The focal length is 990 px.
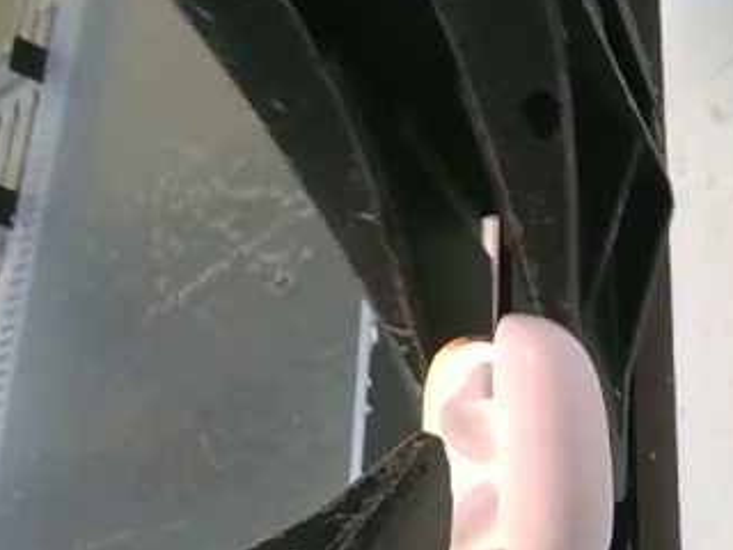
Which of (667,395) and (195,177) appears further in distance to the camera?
(195,177)

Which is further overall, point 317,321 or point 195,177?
point 195,177

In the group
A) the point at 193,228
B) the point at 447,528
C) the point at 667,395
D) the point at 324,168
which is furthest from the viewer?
the point at 193,228

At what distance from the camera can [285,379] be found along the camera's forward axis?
1.629ft

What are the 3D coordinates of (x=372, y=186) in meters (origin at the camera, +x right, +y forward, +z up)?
(0.002, 0.198, 0.017)

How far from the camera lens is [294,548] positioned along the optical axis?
4.07 inches

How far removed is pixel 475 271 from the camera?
214 millimetres

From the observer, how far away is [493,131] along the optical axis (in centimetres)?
18.2

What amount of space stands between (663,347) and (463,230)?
0.515 feet

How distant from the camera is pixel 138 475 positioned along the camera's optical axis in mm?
565

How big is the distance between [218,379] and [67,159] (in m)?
0.29

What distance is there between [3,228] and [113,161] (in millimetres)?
136

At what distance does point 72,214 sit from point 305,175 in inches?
21.81

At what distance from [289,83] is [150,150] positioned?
499 mm

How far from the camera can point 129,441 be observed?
584 millimetres

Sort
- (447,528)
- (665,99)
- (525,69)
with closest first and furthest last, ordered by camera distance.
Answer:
(447,528) → (525,69) → (665,99)

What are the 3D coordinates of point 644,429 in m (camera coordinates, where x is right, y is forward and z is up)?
(0.099, 0.343, -0.055)

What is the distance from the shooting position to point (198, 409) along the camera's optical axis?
1.783ft

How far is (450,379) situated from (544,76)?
0.06 m

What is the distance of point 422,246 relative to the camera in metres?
0.21

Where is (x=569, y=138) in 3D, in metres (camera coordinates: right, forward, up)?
(0.037, 0.179, 0.025)

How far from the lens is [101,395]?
0.62 meters

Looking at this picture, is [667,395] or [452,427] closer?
[452,427]
